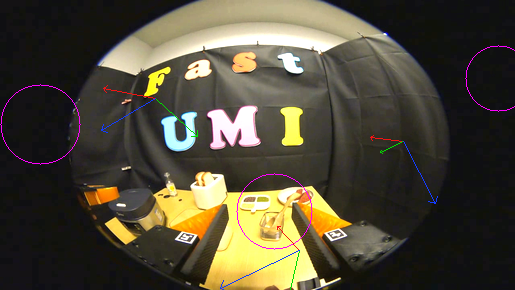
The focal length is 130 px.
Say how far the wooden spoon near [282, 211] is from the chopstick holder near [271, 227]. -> ~7.9 cm
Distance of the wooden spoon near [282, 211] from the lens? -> The camera is 41.0 cm from the wooden spoon near [282, 211].
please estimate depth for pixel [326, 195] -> 100.3 cm or so.
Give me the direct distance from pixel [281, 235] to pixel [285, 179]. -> Approximately 62.3 cm.
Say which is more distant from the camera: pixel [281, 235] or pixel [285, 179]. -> Pixel [285, 179], by depth.
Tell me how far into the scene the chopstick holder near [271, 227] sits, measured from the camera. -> Close to 36.0 cm.
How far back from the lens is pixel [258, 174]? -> I'd say 92.6 cm.
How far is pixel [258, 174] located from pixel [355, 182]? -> 75.5 cm
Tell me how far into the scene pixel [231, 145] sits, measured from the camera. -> About 88.2 cm.
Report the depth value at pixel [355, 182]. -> Close to 74.0 cm.
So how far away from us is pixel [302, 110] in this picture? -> Close to 93.3 cm.
